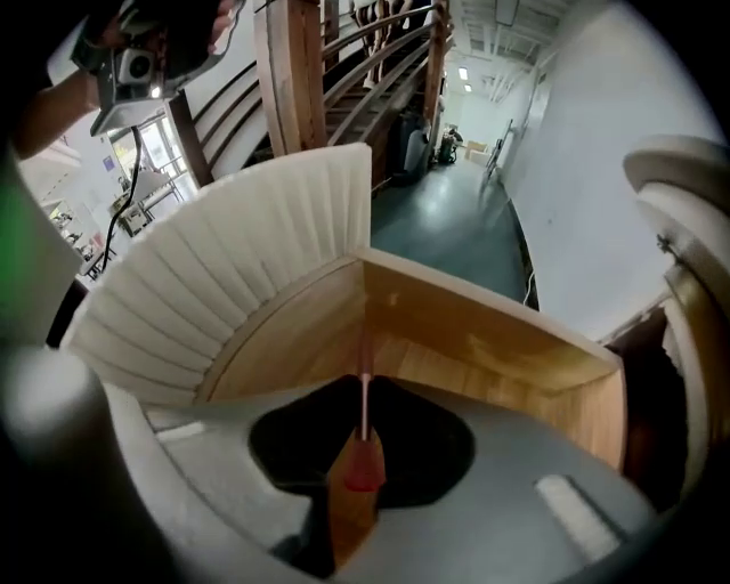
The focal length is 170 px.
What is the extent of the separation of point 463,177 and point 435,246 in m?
2.041

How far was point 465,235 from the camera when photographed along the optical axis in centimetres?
130.8

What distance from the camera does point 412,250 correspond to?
1.200 meters

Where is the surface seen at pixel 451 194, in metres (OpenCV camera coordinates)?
(1.005, -1.132, 1.760)

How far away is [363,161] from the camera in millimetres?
227

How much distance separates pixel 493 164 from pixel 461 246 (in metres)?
3.146

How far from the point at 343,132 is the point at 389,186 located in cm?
111.8

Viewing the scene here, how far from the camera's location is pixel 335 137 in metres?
0.681

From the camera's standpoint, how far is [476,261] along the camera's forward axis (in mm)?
1139

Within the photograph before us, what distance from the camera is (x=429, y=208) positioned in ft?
5.006

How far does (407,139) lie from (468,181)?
1376 mm

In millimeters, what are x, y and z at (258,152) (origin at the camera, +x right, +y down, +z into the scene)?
(-1135, -1456, 1346)

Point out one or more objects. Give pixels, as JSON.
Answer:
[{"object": "open drawer", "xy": [491, 337]}]

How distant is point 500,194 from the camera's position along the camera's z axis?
195.4cm

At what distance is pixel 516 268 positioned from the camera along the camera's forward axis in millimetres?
1093
